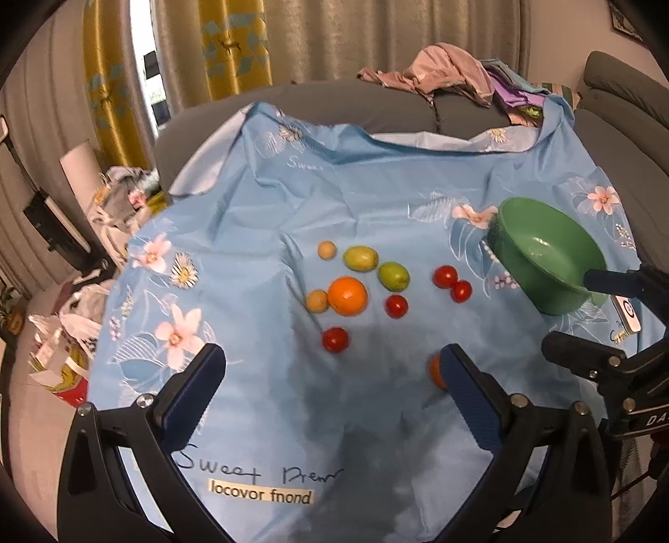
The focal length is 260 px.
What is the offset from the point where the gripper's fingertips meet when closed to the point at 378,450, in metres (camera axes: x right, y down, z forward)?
(0.036, 0.112, 0.043)

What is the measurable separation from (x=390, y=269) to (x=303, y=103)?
1.545ft

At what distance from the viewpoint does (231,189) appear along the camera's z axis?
0.489 metres

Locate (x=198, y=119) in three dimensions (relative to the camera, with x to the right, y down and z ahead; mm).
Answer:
(-346, -388, 494)

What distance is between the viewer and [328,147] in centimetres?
53.0

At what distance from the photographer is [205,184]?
545 millimetres

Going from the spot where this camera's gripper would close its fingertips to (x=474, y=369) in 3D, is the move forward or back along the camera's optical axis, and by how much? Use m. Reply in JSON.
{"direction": "back", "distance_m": 0.048}

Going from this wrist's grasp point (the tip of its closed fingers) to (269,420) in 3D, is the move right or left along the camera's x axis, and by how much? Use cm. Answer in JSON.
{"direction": "left", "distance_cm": 6.3}

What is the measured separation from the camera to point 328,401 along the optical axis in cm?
21.4

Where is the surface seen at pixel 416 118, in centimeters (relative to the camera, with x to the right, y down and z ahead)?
(21.3, -40.9, 56.5)

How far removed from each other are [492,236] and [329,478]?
36.9cm

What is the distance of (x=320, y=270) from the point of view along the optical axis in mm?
347

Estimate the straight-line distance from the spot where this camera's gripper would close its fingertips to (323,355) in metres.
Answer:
0.133

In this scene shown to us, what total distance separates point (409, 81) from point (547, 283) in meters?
0.644

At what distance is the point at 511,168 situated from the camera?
0.503m

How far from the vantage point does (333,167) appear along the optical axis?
56.6cm

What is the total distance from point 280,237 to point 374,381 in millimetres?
223

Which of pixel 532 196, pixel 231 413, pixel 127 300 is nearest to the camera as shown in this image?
pixel 231 413

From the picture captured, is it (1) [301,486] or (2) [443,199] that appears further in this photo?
(2) [443,199]

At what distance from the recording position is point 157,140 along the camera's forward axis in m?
0.491

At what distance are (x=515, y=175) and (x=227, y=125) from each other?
2.373ft

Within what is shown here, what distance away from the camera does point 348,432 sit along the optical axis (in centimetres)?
17.8

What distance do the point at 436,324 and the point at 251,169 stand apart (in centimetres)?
47.4

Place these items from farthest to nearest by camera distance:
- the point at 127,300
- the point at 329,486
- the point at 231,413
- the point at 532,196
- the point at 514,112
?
the point at 514,112 > the point at 532,196 > the point at 127,300 > the point at 231,413 > the point at 329,486

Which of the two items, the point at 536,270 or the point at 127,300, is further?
the point at 127,300

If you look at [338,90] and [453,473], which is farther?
[338,90]

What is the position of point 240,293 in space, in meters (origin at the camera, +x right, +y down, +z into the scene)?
(-0.124, 0.027, 0.317)
